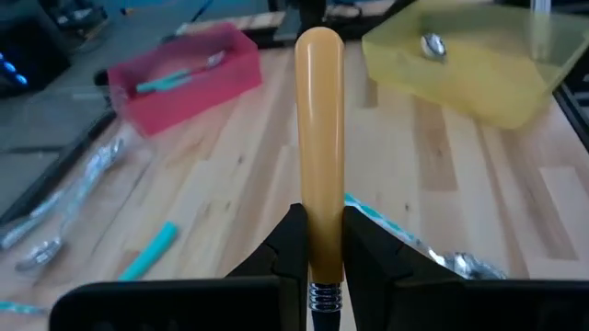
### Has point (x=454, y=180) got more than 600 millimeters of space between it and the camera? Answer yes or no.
no

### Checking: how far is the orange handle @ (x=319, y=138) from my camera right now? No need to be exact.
approximately 9 centimeters

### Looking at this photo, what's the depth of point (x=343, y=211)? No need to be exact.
approximately 10 centimeters

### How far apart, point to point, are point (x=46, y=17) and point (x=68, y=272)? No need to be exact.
approximately 378 centimeters

